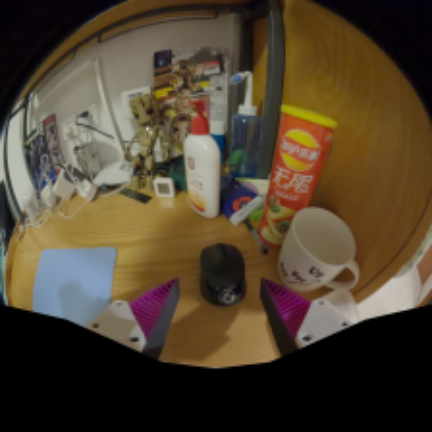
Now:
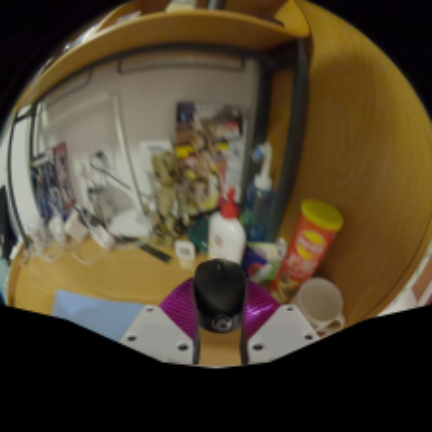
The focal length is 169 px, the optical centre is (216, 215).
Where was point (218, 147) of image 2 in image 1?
[199, 85]
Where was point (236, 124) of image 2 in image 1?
[216, 63]
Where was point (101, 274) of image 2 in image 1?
[81, 225]
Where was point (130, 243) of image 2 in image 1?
[112, 191]
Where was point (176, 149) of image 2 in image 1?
[155, 92]
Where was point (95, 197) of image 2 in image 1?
[80, 152]
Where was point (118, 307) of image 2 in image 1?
[91, 254]
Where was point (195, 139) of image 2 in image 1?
[174, 80]
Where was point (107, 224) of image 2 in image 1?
[91, 177]
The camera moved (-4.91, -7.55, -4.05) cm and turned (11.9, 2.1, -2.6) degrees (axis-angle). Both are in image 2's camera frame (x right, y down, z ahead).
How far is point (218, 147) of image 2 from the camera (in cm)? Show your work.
Match in image 1: (199, 85)
Lens distortion: too large to triangulate
Depth by eye ≈ 42.9 cm
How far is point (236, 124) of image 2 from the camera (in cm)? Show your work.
Match in image 1: (216, 63)
Lens distortion: too large to triangulate
Depth by eye ≈ 40.2 cm
